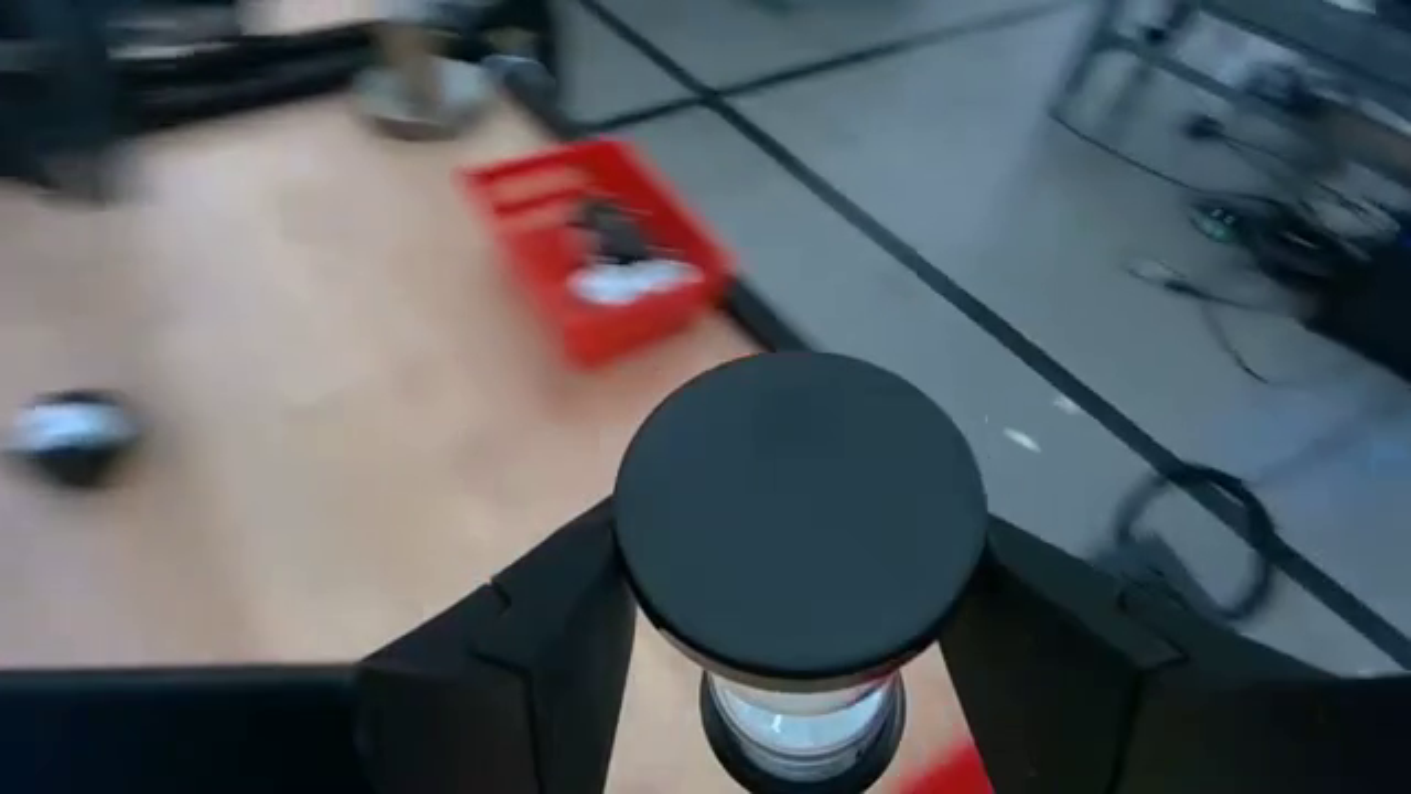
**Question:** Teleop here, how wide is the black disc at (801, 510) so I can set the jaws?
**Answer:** about 4.3 centimeters

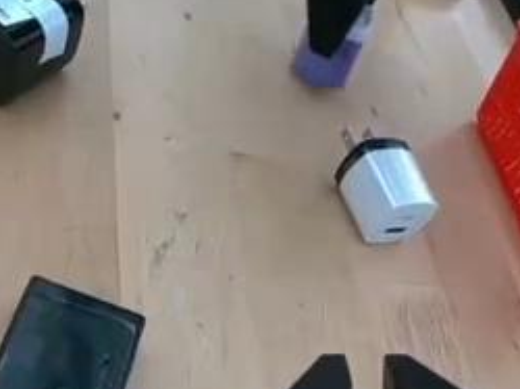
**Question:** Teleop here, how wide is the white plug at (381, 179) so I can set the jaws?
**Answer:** about 3.3 centimeters

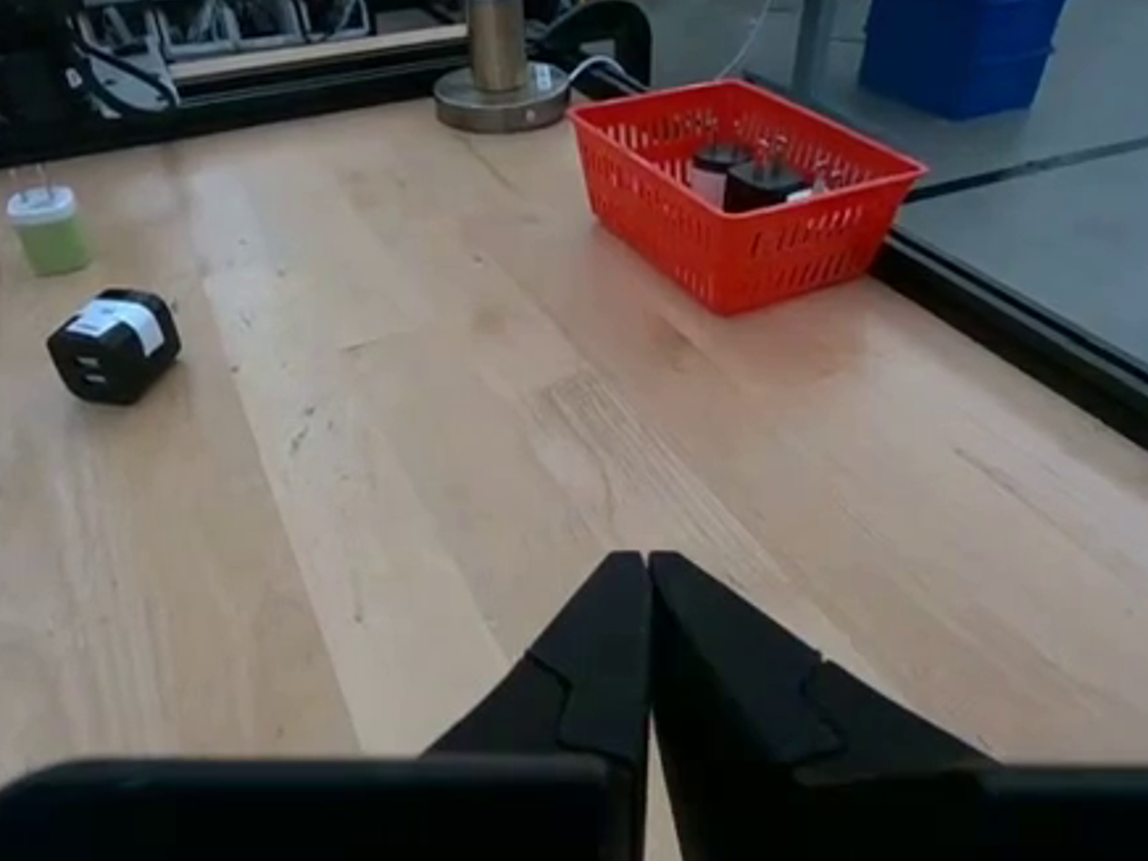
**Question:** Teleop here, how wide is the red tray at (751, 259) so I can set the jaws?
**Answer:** about 16.6 centimeters

